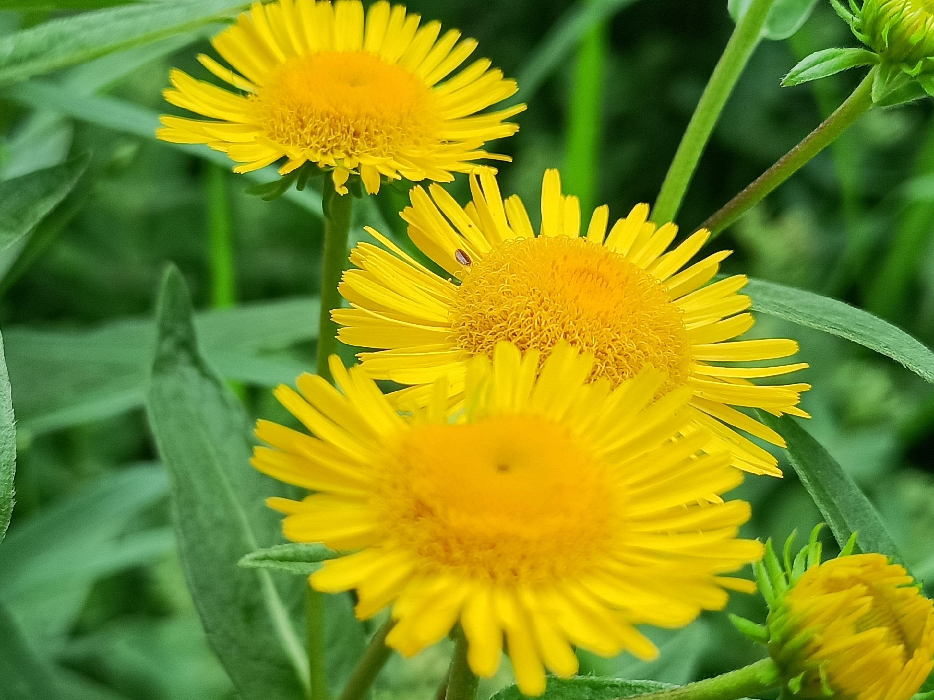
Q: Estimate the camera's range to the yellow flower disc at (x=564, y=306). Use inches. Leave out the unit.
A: 4.1
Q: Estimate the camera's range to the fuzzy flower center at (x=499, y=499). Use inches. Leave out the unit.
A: 3.5
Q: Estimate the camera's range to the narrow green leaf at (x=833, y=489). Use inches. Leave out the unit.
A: 4.5
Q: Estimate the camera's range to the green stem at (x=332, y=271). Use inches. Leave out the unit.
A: 4.5
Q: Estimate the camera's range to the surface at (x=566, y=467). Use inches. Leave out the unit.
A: 3.7
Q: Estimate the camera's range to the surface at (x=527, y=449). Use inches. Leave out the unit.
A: 3.6
